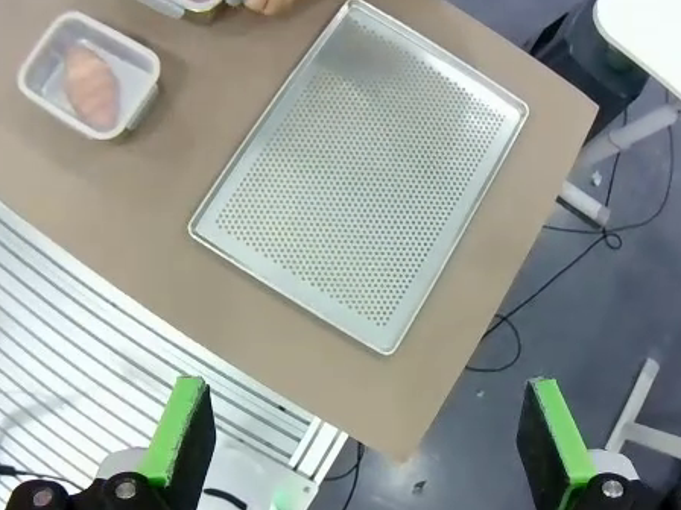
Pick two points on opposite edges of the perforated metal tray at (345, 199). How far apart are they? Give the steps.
Real size ≈ 30.6 cm
Edges: (267, 111), (460, 234)
Apparent size = √((460 - 267)² + (234 - 111)²) = 229 px
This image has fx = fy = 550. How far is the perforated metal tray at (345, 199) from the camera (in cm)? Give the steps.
Depth = focal length × real size / apparent size = 550 × 30.6 / 229 = 73.5 cm
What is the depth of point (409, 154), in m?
0.73
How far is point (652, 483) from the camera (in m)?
1.64
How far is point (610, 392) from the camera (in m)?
1.67
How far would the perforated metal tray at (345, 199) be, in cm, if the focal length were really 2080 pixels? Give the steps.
Depth = focal length × real size / apparent size = 2080 × 30.6 / 229 = 277.9 cm
